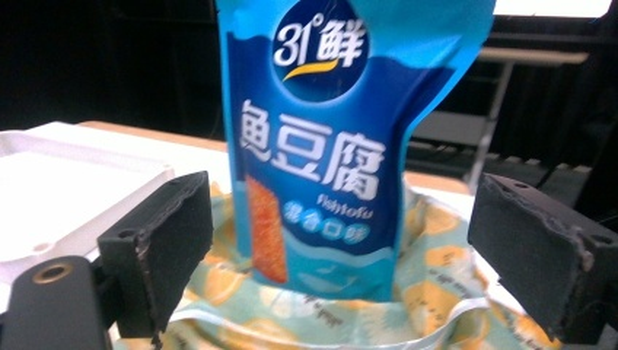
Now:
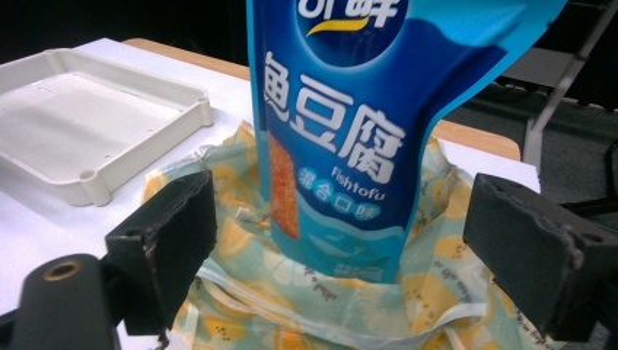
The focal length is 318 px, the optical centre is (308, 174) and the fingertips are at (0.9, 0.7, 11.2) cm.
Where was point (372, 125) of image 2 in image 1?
[352, 147]
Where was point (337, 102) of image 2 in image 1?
[316, 134]
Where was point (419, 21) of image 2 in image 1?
[380, 57]
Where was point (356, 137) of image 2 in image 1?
[338, 162]
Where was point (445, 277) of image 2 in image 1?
[442, 282]
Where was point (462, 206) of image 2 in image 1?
[440, 222]
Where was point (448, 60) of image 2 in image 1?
[410, 82]
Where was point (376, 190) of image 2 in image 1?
[364, 208]
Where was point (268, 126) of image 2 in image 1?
[247, 171]
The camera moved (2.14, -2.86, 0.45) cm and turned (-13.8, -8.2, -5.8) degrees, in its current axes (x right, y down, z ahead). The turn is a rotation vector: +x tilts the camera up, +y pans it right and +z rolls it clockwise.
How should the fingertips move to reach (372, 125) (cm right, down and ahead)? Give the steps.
Same point in image 1: (352, 147)
Lens distortion: small
Corrected for the turn = (352, 147) rotated by (13.8, 8.2, 5.8) degrees = (410, 72)
Shift in y = 72 - 125 = -53 px
Pixels from centre = 72 - 174 = -102 px
Depth = (focal length × move down - pixels from centre × move ahead) / shift = (318 × (-2.86) - (-102) × 0.45) / (-53) = (-909.48 - (-45.9)) / (-53) = -863.58 / (-53) = 16.3 cm
Right of the camera = (x - centre x) × depth / focal length = (372 - 308) × 16.3 / 318 = 3.3 cm
Down from the camera = (y - centre y) × depth / focal length = (125 - 174) × 16.3 / 318 = -2.5 cm
From the fingertips = (right, down, depth) - fingertips = (3.3, -2.5, 16.3) - (0.9, 0.7, 11.2) = (2.4, -3.2, 5.1) cm
Would closing now pinch that exact spot? no
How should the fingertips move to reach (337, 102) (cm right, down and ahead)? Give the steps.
Same point in image 1: (316, 134)
Lens distortion: small
Corrected for the turn = (316, 134) rotated by (13.8, 8.2, 5.8) degrees = (373, 54)
Shift in y = 54 - 102 = -48 px
Pixels from centre = 54 - 174 = -120 px
Depth = (focal length × move down - pixels from centre × move ahead) / shift = (318 × (-2.86) - (-120) × 0.45) / (-48) = (-909.48 - (-54)) / (-48) = -855.48 / (-48) = 17.8 cm
Right of the camera = (x - centre x) × depth / focal length = (337 - 308) × 17.8 / 318 = 1.6 cm
Down from the camera = (y - centre y) × depth / focal length = (102 - 174) × 17.8 / 318 = -4.0 cm
From the fingertips = (right, down, depth) - fingertips = (1.6, -4.0, 17.8) - (0.9, 0.7, 11.2) = (0.7, -4.7, 6.6) cm
Would closing now pinch that exact spot? no
